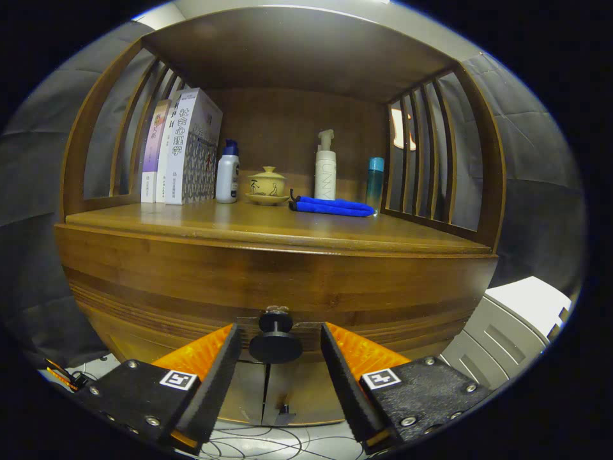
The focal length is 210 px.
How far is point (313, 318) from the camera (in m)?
0.16
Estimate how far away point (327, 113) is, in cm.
42.7
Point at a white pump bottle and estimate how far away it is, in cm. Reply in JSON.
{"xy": [324, 170], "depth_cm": 39.2}
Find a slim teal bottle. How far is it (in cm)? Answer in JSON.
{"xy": [375, 179], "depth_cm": 38.9}
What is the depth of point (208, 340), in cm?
11.4
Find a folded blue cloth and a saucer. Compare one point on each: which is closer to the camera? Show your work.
Folded blue cloth: pixel (333, 206), depth ≈ 33.5 cm
Saucer: pixel (267, 200), depth ≈ 37.7 cm
Depths: 33.5 < 37.7
Answer: folded blue cloth
